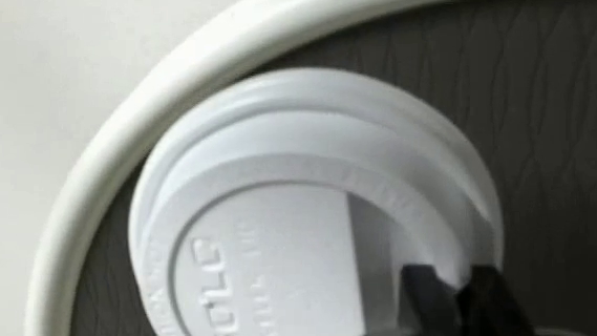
the surface at [367, 3] depth (from camera): 21 centimetres
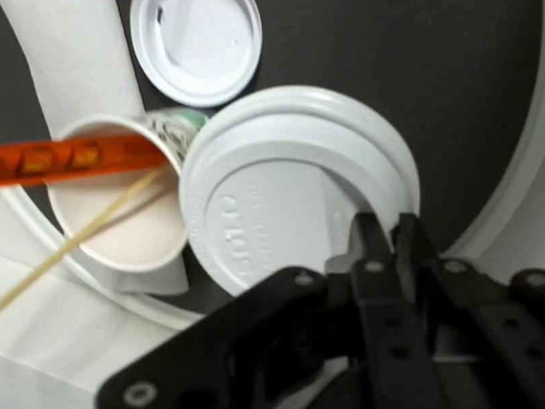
the surface at [365, 32] depth (from camera): 31 centimetres
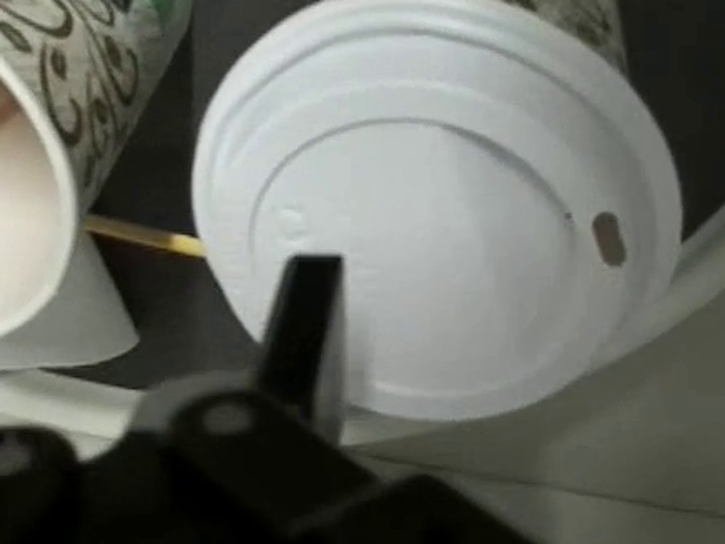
the surface at [353, 64] depth (from camera): 20 centimetres
